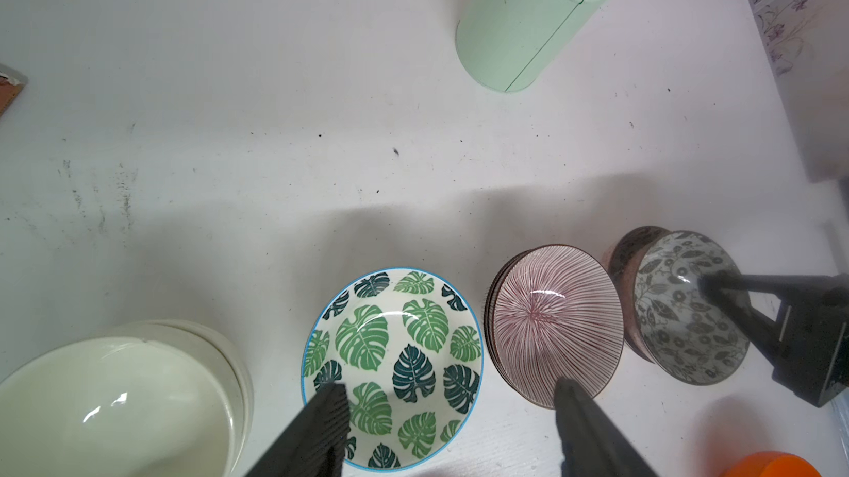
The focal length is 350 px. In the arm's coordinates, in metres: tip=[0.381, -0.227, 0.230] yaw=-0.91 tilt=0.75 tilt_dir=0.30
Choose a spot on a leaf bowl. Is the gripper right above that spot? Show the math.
Leaf bowl: pixel (395, 343)
Where the gripper would land: (376, 323)
Error right in the image ≈ 0.016 m
Error up in the image ≈ -0.015 m
Image right, in the arm's axes = (cos(yaw), sin(yaw)) = (cos(-0.91), sin(-0.91)) = (0.614, -0.790)
Image up, in the arm's axes = (-sin(yaw), cos(yaw)) = (0.790, 0.614)
Move = error right × image right + error up × image up = 0.016 × (0.614, -0.790) + (-0.015) × (0.790, 0.614) = (-0.002, -0.022) m
Goal = tip + move = (0.381, -0.227) + (-0.002, -0.022) = (0.379, -0.249) m
Length of the move = √((-0.002)² + (-0.022)²) = 0.022 m
Lined up (within 0.02 m)? 0.022 ≥ 0.02, so no
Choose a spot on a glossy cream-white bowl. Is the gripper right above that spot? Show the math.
Glossy cream-white bowl: pixel (110, 429)
Where the gripper would land: (376, 323)
Error right in the image ≈ -0.153 m
Error up in the image ≈ -0.049 m
Image right, in the arm's axes = (cos(yaw), sin(yaw)) = (cos(-0.91), sin(-0.91)) = (0.614, -0.790)
Image up, in the arm's axes = (-sin(yaw), cos(yaw)) = (0.790, 0.614)
Move = error right × image right + error up × image up = -0.153 × (0.614, -0.790) + (-0.049) × (0.790, 0.614) = (-0.133, 0.091) m
Goal = tip + move = (0.381, -0.227) + (-0.133, 0.091) = (0.248, -0.136) m
Length of the move = √((-0.133)² + 0.091²) = 0.161 m
Lined up (within 0.02 m)? 0.161 ≥ 0.02, so no
